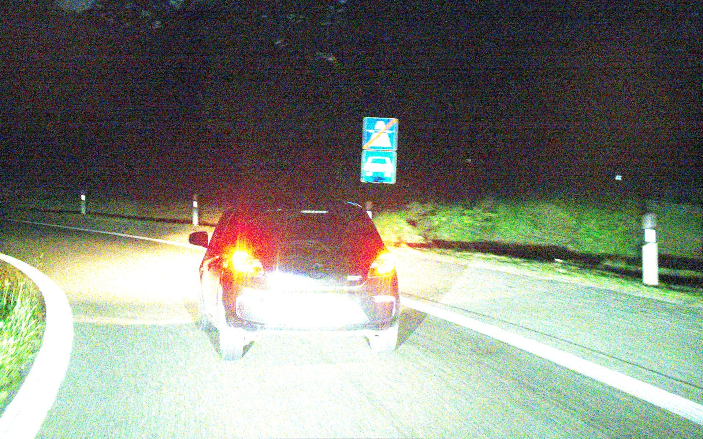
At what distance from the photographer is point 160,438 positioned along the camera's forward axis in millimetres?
8083

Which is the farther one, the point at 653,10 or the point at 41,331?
the point at 653,10

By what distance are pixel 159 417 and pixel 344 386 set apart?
5.56 ft

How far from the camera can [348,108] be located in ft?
144

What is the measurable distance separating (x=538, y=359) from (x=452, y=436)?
138 inches

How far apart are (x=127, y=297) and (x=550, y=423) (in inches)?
431

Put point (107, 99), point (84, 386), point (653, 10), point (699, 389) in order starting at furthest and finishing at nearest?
1. point (107, 99)
2. point (653, 10)
3. point (84, 386)
4. point (699, 389)

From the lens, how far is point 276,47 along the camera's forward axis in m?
41.6

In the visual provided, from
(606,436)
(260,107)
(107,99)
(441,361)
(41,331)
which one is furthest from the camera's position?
(107,99)

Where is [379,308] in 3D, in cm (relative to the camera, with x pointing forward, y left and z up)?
(1033, -25, -77)

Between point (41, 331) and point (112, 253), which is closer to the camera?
point (41, 331)

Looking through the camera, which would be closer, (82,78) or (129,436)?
(129,436)

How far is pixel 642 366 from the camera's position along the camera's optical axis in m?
10.7

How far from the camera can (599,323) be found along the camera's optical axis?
14.0 meters

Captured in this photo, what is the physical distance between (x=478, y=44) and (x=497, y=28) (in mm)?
721

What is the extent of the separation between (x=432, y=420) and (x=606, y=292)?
9.70 meters

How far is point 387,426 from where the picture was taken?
323 inches

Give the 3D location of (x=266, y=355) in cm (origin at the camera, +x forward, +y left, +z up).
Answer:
(1056, 70, -117)

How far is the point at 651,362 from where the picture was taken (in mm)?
11098

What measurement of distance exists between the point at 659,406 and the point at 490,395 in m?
1.54

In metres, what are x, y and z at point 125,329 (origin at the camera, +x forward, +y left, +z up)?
(14.44, 2.57, -1.31)

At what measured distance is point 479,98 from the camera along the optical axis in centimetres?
3468

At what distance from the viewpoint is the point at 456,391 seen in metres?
9.55
